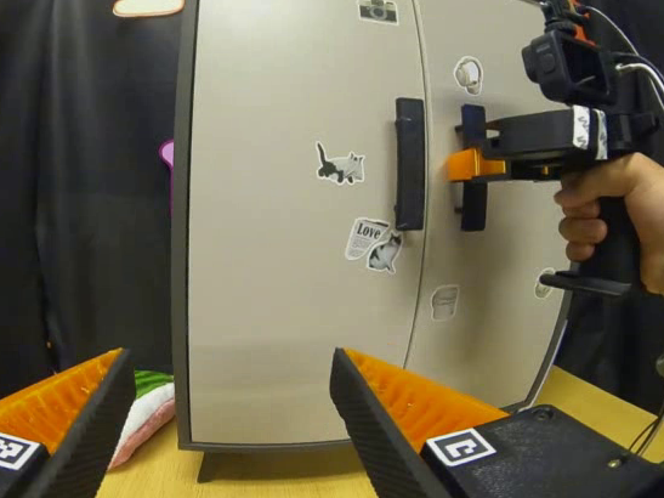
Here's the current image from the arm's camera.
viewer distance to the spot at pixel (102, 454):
0.091 m
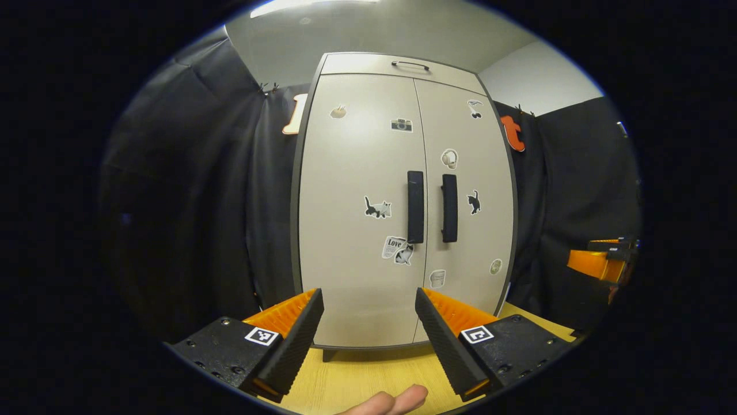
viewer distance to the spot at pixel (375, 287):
0.334 m
